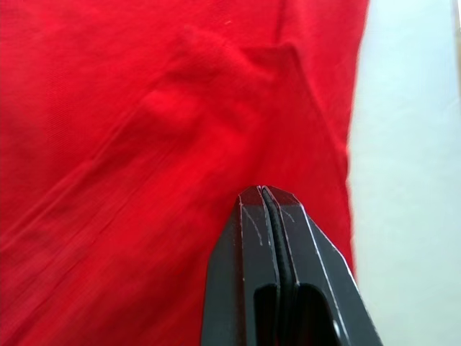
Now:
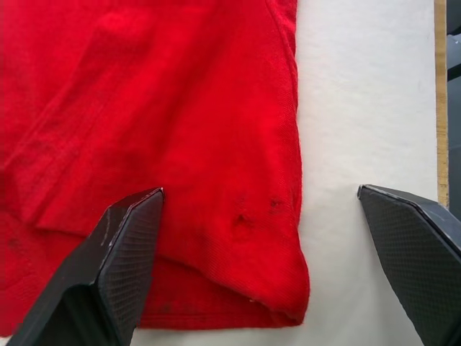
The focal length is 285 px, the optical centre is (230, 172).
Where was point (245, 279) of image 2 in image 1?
out of view
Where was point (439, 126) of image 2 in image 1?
out of view
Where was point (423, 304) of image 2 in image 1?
on the gripper
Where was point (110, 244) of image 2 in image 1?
on the gripper
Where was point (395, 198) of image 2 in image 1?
on the gripper
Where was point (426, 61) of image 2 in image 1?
out of view
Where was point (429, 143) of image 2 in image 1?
out of view
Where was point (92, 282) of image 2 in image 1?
on the gripper
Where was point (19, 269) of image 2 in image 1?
out of view
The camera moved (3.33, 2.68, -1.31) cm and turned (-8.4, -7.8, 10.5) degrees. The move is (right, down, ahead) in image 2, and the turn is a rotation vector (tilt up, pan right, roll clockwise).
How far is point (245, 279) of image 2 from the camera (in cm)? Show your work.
Same point in image 1: out of view, so can't triangulate
Depth by eye ≈ 8.0 cm
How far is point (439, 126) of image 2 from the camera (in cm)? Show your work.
Same point in image 1: out of view, so can't triangulate
Depth by eye ≈ 11.2 cm
